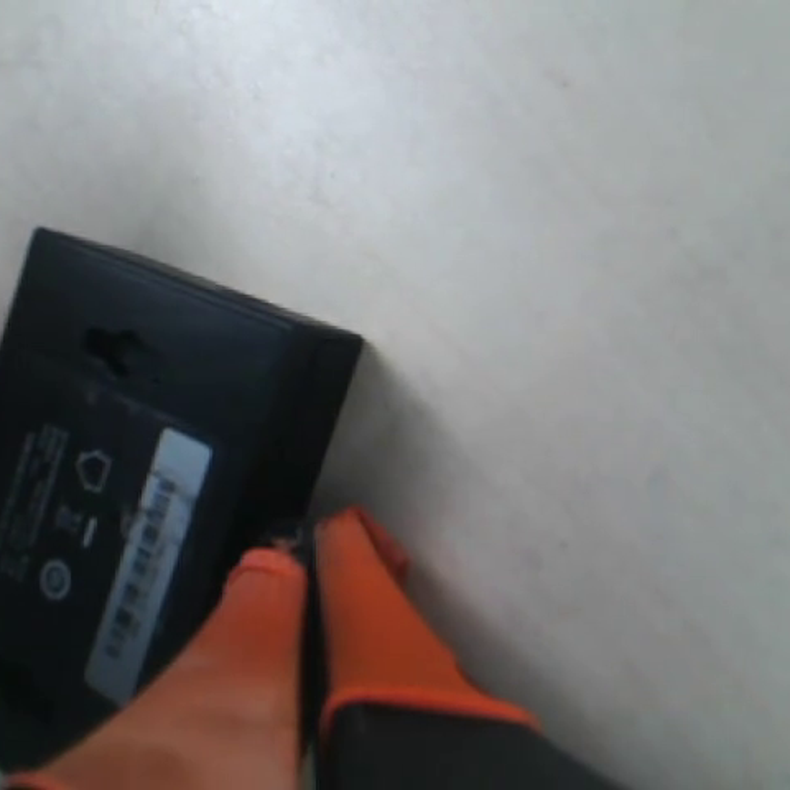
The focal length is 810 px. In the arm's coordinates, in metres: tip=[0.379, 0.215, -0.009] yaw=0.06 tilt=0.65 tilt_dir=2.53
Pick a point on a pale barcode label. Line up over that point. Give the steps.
Pale barcode label: at (158, 530)
Going straight down, the gripper lands at: (351, 566)
Offset right in the picture ≈ -0.013 m
Offset up in the picture ≈ 0.009 m
Picture right, in the arm's axes = (cos(yaw), sin(yaw)) = (cos(0.06), sin(0.06)) = (0.998, 0.060)
Picture up, in the arm's axes = (-sin(yaw), cos(yaw)) = (-0.060, 0.998)
Move = offset right × picture right + offset up × picture up = -0.013 × (0.998, 0.060) + 0.009 × (-0.060, 0.998) = (-0.014, 0.008) m
New position = tip + move = (0.379, 0.215) + (-0.014, 0.008) = (0.365, 0.223) m
Length of the move = √((-0.014)² + 0.008²) = 0.016 m
Lined up before moving (within 0.02 m)? 0.016 < 0.02, so yes
